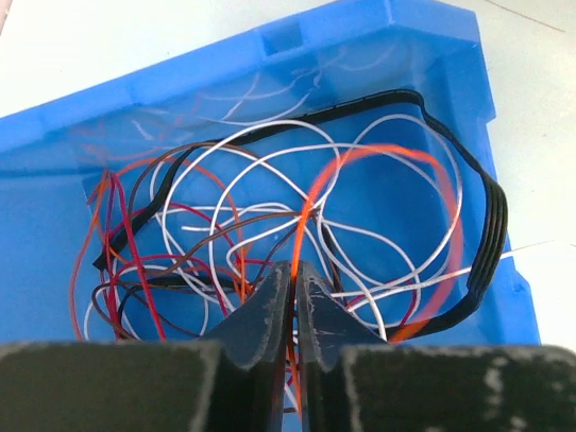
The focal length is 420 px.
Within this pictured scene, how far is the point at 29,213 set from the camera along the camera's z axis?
209mm

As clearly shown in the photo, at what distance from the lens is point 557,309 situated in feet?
0.709

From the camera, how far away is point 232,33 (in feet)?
0.751

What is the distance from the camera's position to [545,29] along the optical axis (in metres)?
0.198

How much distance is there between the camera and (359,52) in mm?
131

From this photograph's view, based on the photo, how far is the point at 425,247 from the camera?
0.720ft

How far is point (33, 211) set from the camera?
0.212 m

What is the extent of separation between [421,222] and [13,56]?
267 mm

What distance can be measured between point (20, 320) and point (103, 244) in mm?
67

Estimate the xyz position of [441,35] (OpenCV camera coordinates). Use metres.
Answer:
(0.051, -0.060, 0.135)

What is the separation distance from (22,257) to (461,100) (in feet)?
0.698

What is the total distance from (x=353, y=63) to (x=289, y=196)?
0.099m

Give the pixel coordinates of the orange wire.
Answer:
[309,203]

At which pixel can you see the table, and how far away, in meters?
(570, 122), 0.202 meters

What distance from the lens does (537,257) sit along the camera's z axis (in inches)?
8.45

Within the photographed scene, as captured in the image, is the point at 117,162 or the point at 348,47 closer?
the point at 348,47

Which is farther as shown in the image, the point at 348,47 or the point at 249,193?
the point at 249,193

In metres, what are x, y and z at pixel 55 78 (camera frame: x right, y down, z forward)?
(-0.143, -0.085, 0.255)

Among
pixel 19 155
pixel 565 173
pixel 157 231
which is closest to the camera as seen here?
pixel 19 155
